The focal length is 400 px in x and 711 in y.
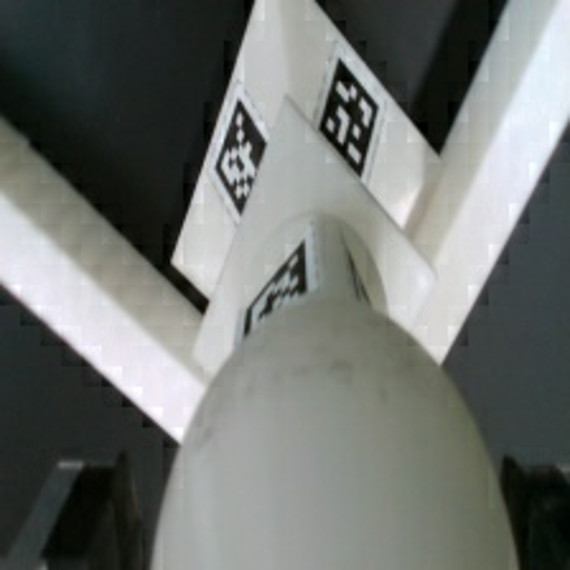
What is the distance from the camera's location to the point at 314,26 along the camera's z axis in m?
0.156

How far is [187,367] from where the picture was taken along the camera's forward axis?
0.567 ft

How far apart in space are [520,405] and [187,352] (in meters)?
0.169

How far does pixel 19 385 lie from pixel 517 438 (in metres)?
0.256

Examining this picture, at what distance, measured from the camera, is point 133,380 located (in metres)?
0.169

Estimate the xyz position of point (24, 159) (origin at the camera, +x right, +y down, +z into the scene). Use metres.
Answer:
(-0.112, -0.029, 0.170)

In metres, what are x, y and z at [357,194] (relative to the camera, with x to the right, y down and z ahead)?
(0.020, -0.014, 0.117)

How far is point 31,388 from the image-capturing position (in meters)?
0.199

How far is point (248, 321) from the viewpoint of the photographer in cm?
10.9

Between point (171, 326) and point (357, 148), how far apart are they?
0.091 meters

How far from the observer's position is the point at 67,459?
0.209 m

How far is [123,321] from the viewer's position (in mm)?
167

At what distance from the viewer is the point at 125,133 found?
173 millimetres

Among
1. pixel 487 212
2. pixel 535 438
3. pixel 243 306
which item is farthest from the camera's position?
pixel 535 438

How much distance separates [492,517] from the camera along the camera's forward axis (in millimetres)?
56

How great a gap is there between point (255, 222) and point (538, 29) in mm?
109

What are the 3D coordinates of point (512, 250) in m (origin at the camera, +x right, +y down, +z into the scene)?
(0.105, -0.008, 0.190)

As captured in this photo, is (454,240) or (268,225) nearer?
(268,225)

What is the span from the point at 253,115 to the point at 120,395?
107mm

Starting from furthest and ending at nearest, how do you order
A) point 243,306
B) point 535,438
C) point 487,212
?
point 535,438 > point 487,212 > point 243,306

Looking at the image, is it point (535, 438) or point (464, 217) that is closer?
point (464, 217)

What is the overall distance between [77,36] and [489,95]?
0.543 feet

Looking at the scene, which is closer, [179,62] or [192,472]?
[192,472]
